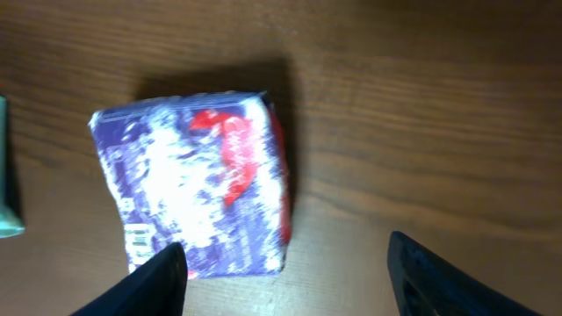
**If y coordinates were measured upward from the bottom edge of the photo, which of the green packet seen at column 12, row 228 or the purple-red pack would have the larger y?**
the purple-red pack

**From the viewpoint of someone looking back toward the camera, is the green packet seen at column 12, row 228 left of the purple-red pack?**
no

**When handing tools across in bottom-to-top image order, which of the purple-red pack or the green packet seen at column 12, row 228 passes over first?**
the green packet

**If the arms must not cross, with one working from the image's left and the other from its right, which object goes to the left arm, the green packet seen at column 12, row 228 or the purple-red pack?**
the green packet

